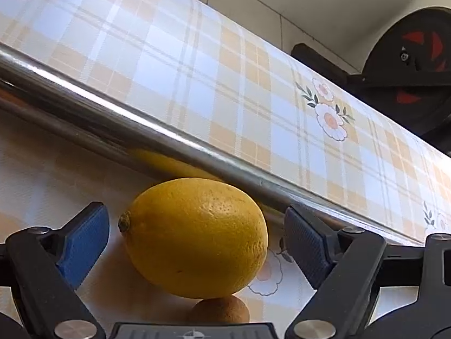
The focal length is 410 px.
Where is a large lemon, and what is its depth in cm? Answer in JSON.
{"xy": [194, 236], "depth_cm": 15.3}
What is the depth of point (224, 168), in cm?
20.4
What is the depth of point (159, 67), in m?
0.257
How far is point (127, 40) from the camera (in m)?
0.254
